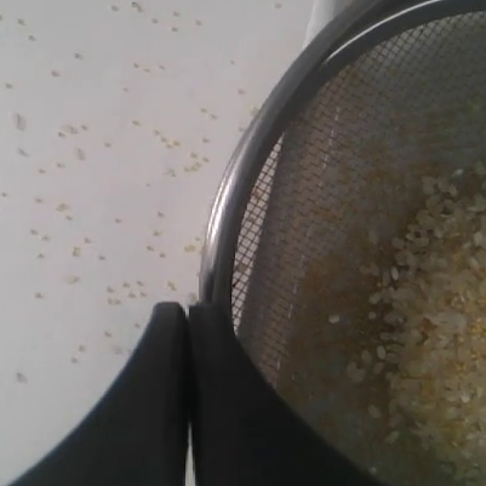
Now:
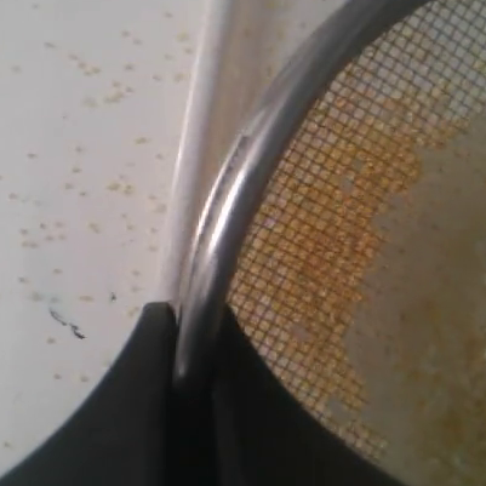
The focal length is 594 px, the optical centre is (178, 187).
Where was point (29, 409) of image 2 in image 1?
hidden
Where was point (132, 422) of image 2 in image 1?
on the gripper
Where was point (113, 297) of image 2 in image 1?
hidden
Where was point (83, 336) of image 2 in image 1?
hidden
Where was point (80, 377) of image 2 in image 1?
hidden
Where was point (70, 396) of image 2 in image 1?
hidden
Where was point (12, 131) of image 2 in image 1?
[101, 198]
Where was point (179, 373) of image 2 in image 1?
on the gripper
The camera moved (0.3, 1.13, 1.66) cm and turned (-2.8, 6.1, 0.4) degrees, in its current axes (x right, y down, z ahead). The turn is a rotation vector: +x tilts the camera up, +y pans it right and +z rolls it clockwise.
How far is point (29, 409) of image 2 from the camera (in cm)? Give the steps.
In image 1: hidden, so can't triangulate
Depth: about 18.7 cm
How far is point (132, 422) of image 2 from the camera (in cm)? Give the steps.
In image 1: it moves with the camera, so can't triangulate
Depth: about 7.6 cm
